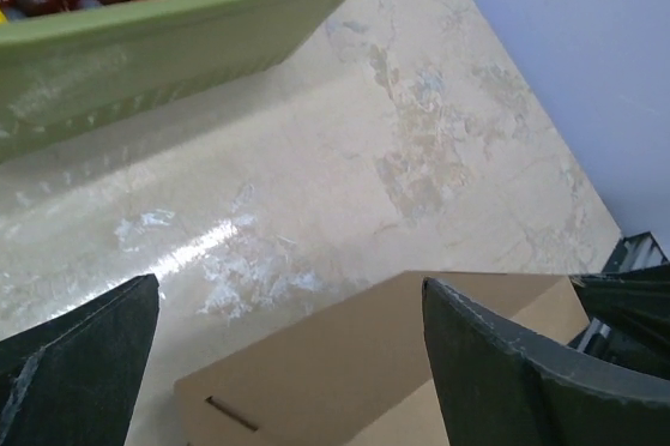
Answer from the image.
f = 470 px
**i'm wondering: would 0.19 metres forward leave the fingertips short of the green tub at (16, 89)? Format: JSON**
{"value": false}

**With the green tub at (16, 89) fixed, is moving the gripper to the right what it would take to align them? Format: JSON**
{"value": false}

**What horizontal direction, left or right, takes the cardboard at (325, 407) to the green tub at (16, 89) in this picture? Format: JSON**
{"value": "left"}

